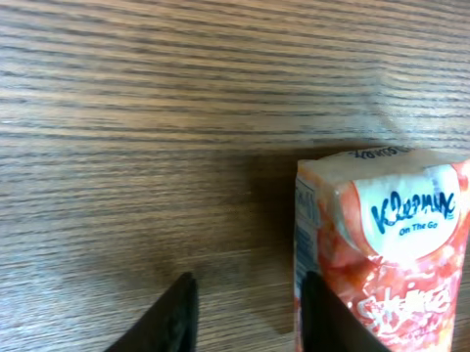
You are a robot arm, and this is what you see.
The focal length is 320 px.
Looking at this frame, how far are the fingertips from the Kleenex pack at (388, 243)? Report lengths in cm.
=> 4.2 centimeters
